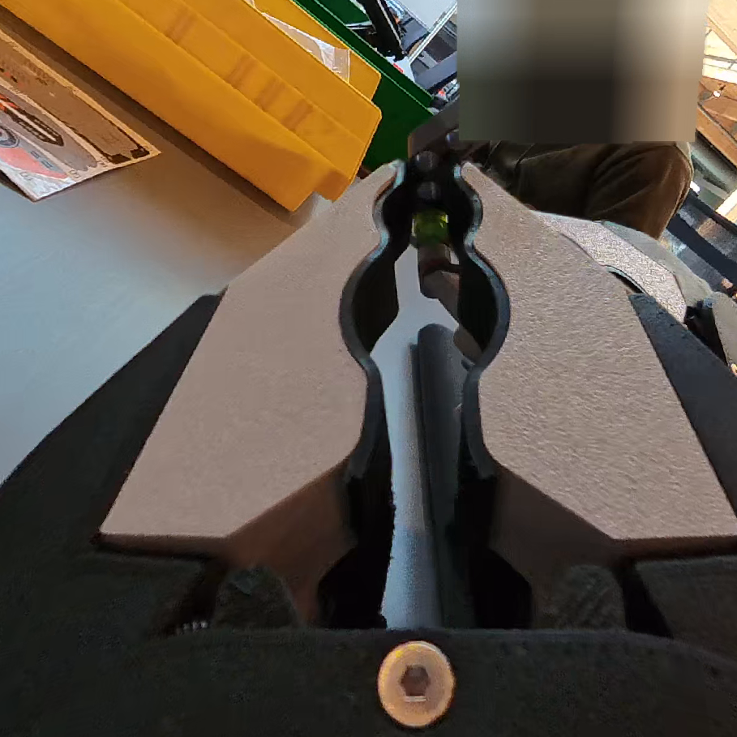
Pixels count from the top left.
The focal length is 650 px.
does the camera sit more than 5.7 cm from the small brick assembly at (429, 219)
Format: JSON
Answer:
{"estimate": true}
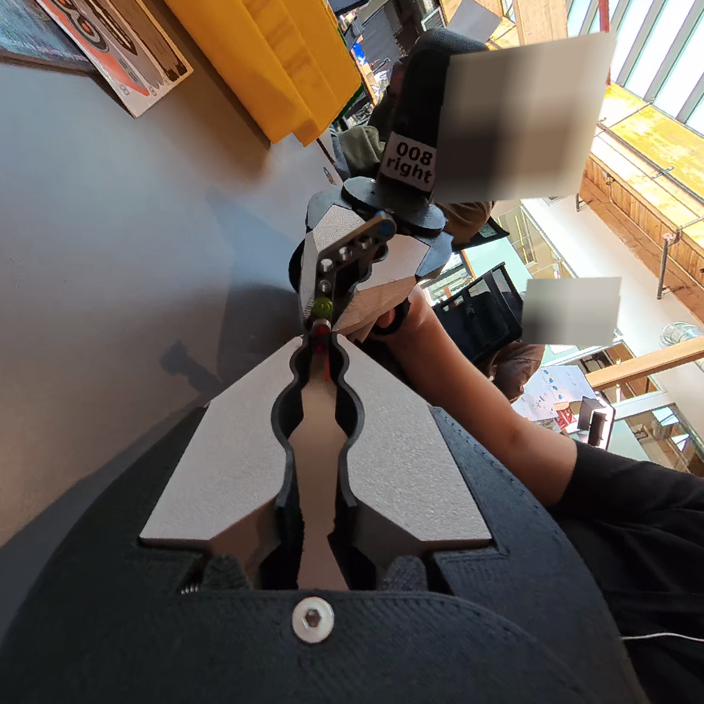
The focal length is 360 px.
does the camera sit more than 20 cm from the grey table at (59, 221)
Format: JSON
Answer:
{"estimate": false}
